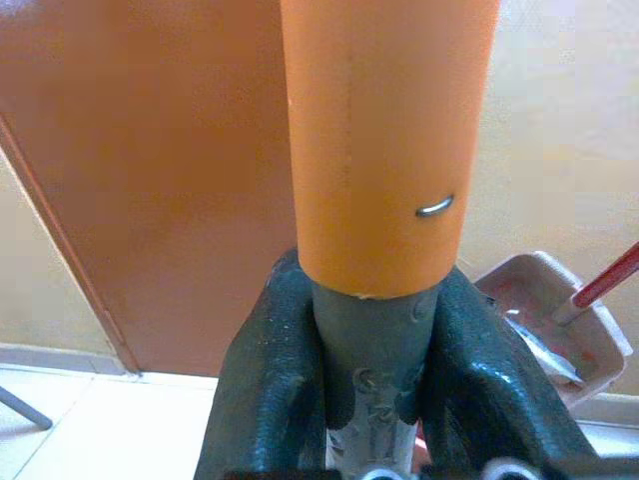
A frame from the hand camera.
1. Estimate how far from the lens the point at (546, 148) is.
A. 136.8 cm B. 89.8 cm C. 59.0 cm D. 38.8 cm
C
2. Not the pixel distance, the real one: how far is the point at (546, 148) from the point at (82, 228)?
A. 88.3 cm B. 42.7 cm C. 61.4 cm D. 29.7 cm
A
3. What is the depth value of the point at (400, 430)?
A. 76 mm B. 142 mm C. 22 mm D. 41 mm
A
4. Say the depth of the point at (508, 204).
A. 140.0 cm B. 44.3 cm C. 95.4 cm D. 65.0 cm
D
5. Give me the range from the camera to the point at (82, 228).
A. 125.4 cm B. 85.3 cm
B
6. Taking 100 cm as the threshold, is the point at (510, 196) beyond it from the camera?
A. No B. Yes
A
